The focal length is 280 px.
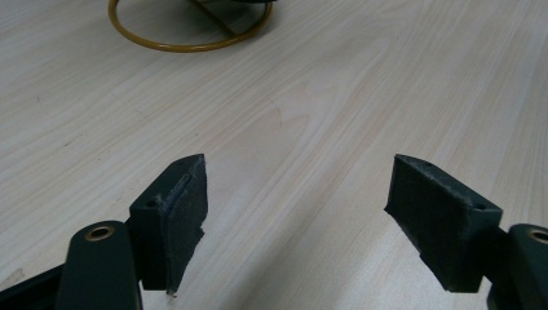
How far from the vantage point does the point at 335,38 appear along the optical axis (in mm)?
271

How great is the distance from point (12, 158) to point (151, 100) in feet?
0.310

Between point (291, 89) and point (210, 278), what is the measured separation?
0.496 feet

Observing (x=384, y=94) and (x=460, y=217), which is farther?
(x=384, y=94)

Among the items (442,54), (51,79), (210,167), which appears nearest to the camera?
(210,167)

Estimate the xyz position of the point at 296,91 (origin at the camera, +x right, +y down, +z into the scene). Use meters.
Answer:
(0.018, -0.052, 0.228)

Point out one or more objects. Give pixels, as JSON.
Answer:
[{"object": "yellow wire ring", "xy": [188, 32]}]

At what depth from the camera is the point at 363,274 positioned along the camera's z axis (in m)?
0.154

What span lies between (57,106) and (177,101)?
0.286 ft

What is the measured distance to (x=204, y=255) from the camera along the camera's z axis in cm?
15.5

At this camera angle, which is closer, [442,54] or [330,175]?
[330,175]

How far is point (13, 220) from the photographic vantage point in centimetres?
16.0

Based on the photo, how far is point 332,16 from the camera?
29.3 cm

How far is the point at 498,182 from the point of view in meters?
0.190

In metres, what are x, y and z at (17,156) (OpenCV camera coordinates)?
(-0.168, 0.001, 0.182)

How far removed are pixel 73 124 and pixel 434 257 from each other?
0.751 feet

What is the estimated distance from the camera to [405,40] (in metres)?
0.275

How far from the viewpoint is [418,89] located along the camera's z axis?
23.7cm
